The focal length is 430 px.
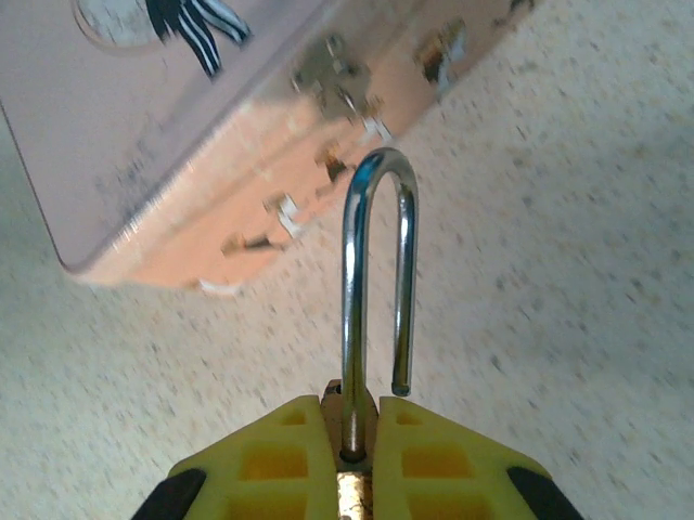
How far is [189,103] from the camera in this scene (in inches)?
5.74

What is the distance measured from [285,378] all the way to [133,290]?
12.3 cm

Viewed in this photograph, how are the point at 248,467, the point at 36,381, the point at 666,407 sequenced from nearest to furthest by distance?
1. the point at 248,467
2. the point at 666,407
3. the point at 36,381

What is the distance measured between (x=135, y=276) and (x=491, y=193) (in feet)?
0.496

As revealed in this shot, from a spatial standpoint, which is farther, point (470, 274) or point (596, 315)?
point (470, 274)

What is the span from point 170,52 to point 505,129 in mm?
139

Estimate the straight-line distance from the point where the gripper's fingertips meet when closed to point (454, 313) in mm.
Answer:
99

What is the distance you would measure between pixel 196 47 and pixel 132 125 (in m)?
0.037

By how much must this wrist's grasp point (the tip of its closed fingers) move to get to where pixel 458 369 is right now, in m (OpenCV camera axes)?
(0.044, 0.009, 0.083)

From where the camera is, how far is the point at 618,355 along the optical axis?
153 millimetres

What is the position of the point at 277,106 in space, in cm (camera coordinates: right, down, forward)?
(-2.4, -5.4, 14.4)

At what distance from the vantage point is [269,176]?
16.9 cm

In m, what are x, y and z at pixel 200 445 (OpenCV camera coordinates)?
(-0.078, 0.096, 0.223)

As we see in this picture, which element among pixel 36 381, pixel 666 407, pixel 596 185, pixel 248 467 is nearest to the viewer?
pixel 248 467

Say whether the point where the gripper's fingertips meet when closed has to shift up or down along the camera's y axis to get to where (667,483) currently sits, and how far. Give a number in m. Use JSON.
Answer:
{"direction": "down", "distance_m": 0.039}

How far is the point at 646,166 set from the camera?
160 mm

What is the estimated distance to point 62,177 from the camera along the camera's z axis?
0.556 ft

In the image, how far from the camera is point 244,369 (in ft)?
0.718

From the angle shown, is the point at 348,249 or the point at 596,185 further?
the point at 596,185

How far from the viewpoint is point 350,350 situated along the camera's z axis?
3.02 inches

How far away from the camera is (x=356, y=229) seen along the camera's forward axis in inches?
2.87

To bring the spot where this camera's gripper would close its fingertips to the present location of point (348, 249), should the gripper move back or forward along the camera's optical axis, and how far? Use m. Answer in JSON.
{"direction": "back", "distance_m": 0.020}

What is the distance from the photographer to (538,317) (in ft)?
0.547

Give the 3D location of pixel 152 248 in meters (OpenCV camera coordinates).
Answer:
(-0.075, -0.006, 0.161)

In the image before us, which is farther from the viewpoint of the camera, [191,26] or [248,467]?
[191,26]

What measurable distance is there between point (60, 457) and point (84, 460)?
23 mm

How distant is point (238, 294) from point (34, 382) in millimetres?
179
